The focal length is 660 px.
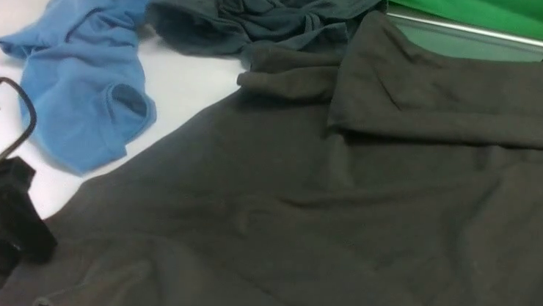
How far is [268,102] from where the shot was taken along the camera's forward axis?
0.677 meters

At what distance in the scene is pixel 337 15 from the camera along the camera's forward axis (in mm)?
700

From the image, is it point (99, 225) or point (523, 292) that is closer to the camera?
point (523, 292)

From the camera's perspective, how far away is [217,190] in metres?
0.599

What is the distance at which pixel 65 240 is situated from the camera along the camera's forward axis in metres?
0.594

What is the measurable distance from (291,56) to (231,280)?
0.877ft

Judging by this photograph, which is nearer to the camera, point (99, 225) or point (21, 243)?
point (21, 243)

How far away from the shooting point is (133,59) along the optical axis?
0.758 metres

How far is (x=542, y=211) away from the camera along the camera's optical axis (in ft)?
1.638

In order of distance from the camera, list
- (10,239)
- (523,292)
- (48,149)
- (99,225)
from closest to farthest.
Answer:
(523,292)
(10,239)
(99,225)
(48,149)

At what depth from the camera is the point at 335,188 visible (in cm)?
56.5

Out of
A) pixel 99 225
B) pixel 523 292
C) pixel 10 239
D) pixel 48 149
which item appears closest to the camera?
pixel 523 292

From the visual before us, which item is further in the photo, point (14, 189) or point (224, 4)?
point (224, 4)

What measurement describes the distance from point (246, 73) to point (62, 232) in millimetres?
229

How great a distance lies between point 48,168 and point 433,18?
1.399 ft

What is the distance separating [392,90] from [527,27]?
17.0 centimetres

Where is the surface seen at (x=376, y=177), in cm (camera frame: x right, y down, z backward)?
(9.0, 2.1, -56.5)

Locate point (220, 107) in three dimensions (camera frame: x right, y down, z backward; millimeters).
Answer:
(-51, -46, -689)

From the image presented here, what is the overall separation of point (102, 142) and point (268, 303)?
26.8cm

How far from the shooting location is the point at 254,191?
0.585m

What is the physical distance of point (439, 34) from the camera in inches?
27.62

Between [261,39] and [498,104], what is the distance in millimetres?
265

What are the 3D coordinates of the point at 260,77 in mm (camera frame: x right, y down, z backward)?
(-10, -74, -666)
